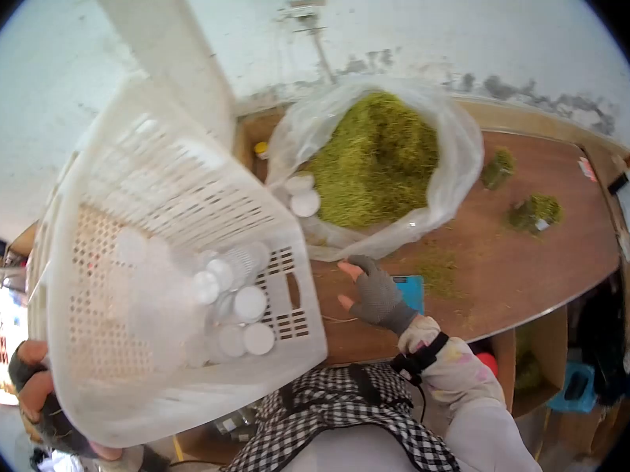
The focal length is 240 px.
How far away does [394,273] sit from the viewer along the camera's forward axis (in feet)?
1.996

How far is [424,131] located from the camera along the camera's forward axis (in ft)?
2.100

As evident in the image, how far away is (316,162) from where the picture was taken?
0.694m

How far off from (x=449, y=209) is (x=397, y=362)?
412mm

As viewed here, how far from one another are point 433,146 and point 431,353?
0.579m

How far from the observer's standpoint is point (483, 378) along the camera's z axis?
0.256 m

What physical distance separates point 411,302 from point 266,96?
2.268 ft

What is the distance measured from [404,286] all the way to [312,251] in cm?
25.6

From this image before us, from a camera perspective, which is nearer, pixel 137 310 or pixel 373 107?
pixel 137 310

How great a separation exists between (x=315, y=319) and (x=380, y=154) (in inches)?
18.75

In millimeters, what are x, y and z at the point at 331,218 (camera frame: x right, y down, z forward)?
(45, -50, 672)

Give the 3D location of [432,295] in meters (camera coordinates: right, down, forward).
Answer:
(0.310, 0.152, 0.568)

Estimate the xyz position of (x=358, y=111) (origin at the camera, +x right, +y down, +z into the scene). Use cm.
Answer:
(12.1, -33.7, 58.9)

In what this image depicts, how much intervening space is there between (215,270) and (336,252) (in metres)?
0.309

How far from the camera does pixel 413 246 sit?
61.7 cm

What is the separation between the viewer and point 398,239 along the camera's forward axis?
572 millimetres

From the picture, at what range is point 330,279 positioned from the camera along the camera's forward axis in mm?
620

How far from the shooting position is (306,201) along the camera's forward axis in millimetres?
668

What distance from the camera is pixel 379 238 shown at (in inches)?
22.59

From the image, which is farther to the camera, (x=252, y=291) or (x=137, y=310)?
(x=252, y=291)
